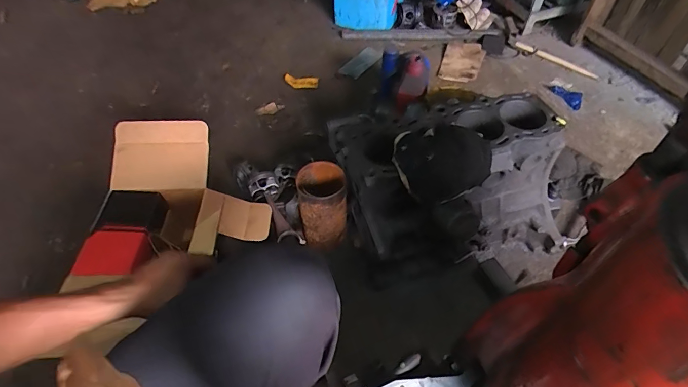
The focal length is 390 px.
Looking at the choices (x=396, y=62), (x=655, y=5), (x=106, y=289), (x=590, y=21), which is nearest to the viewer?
(x=106, y=289)

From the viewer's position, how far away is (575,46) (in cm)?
133.3

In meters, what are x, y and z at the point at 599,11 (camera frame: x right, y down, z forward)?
(0.806, -0.575, 1.237)

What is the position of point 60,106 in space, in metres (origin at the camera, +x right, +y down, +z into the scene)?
(-0.900, -0.276, 1.244)

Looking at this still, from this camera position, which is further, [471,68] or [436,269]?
[471,68]

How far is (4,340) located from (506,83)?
50.31 inches

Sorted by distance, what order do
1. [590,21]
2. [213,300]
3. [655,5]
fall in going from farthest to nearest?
[590,21]
[655,5]
[213,300]

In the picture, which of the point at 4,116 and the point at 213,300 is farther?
the point at 4,116

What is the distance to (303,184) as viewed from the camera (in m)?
0.795

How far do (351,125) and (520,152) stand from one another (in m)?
0.316

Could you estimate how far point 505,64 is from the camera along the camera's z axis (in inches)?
49.67

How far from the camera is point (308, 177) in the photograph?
791mm

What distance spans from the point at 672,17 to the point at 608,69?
18.8 cm

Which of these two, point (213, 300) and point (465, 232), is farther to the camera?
point (465, 232)

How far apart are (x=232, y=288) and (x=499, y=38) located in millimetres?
1302

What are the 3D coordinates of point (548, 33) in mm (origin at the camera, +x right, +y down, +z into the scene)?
(725, -568, 1386)

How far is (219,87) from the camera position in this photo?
119.6cm

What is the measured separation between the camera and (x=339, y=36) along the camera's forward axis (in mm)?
1430

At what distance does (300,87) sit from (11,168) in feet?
2.763

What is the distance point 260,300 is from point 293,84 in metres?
1.001

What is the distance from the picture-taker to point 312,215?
0.768 metres

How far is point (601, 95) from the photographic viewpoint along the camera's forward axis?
1173 millimetres

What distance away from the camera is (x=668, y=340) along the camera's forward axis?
15.3 centimetres
